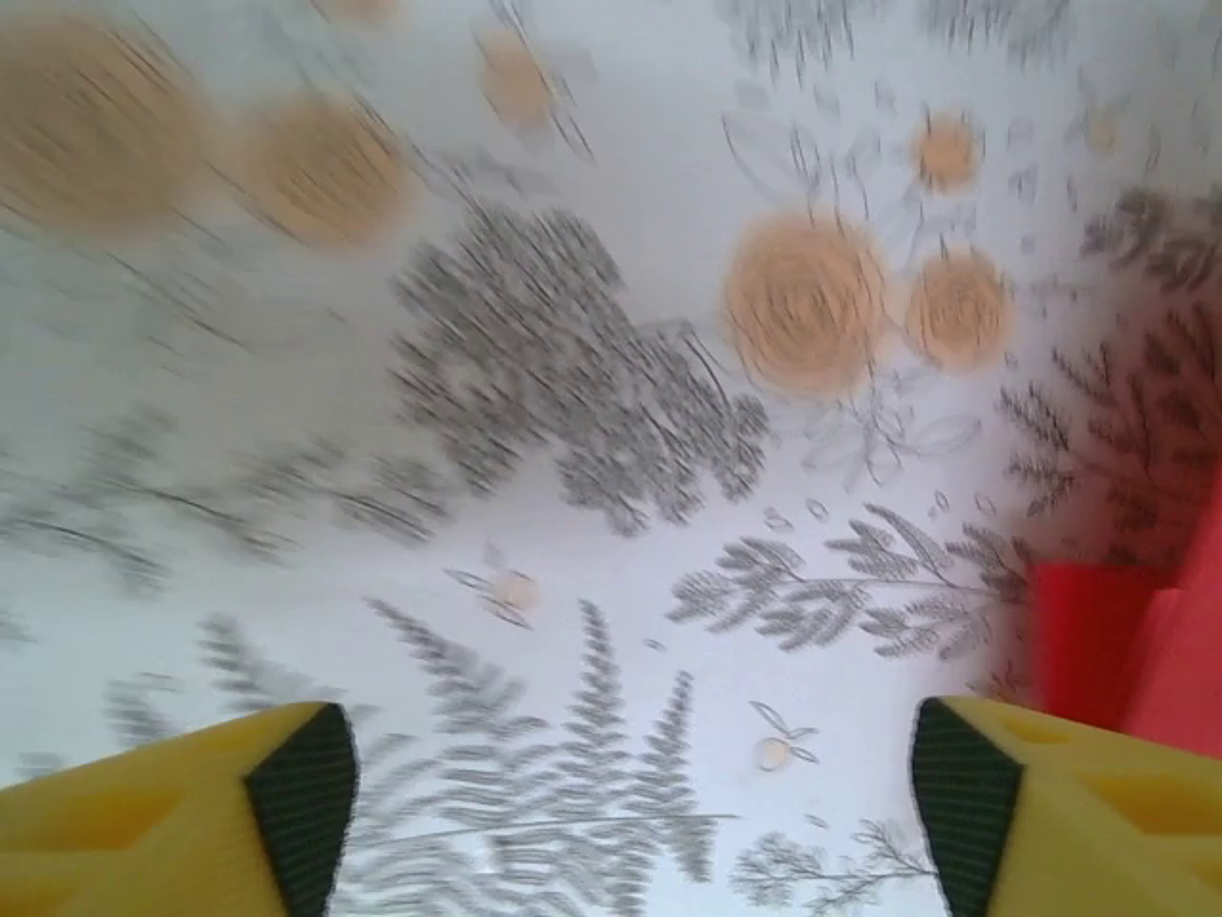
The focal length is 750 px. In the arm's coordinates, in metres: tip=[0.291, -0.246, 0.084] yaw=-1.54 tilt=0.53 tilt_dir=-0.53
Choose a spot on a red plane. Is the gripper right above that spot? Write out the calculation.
Red plane: at (1117, 640)
Going straight down, the gripper lands at: (536, 621)
Error right in the image ~ 0.138 m
Error up in the image ~ -0.012 m
Image right, in the arm's axes = (cos(yaw), sin(yaw)) = (cos(-1.54), sin(-1.54)) = (0.031, -1.000)
Image up, in the arm's axes = (-sin(yaw), cos(yaw)) = (1.000, 0.031)
Move = error right * image right + error up * image up = 0.138 * (0.031, -1.000) + (-0.012) * (1.000, 0.031) = (-0.008, -0.138) m
Goal = tip + move = (0.291, -0.246) + (-0.008, -0.138) = (0.283, -0.384) m
Distance to move = sqrt((-0.008)**2 + (-0.138)**2) = 0.138 m
Lined up (within 0.02 m)? 0.138 >= 0.02, so no
